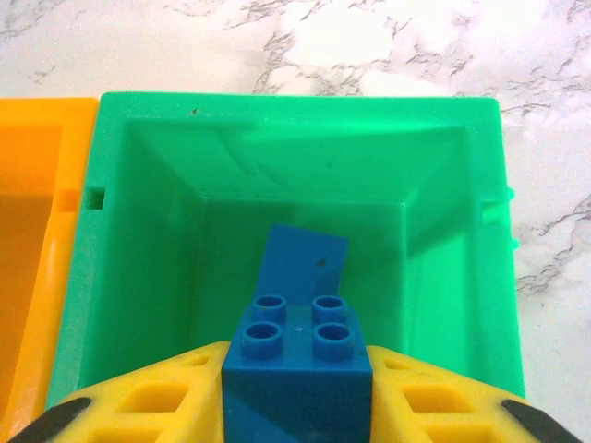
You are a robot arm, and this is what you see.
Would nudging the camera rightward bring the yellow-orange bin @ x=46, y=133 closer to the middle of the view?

no

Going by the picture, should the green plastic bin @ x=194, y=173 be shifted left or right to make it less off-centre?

right

